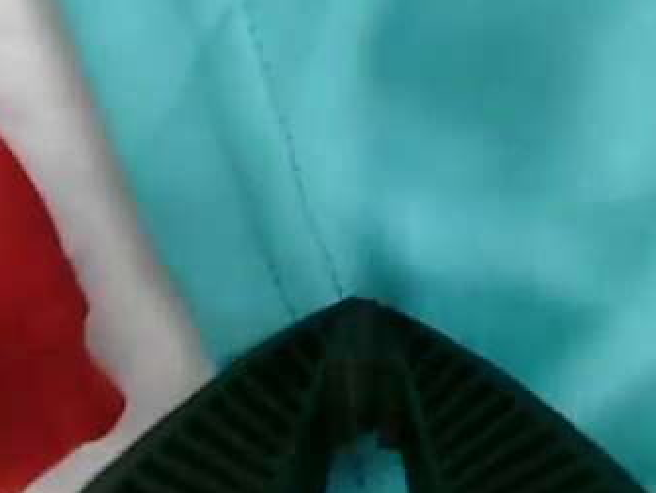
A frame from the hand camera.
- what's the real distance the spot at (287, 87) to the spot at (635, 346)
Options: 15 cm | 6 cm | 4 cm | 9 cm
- 6 cm
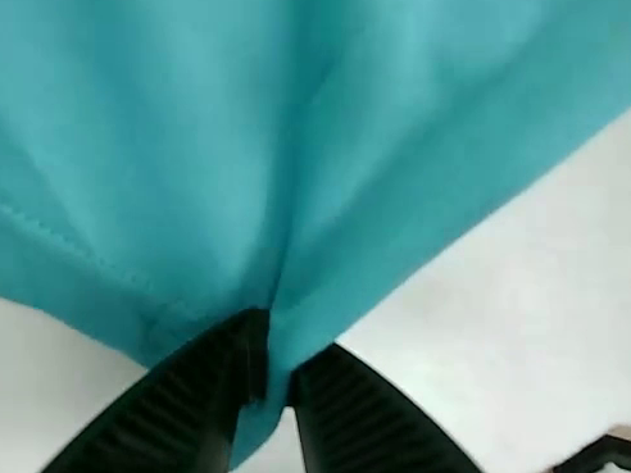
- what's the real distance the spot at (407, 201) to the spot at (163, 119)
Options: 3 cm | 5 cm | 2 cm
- 5 cm
